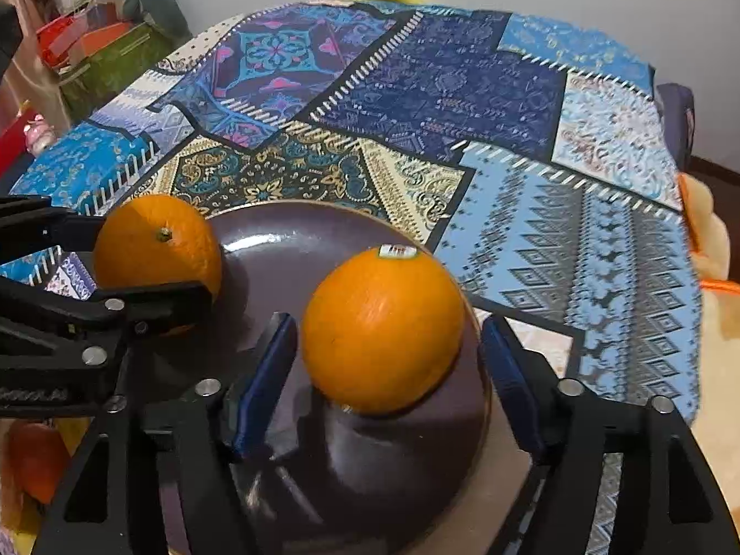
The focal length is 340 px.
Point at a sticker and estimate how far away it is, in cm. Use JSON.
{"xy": [389, 251], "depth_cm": 12.8}
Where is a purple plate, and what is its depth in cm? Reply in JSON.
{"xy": [346, 491], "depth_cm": 10.7}
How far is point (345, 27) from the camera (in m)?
0.369
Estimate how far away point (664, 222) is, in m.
0.191
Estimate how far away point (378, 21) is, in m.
0.379
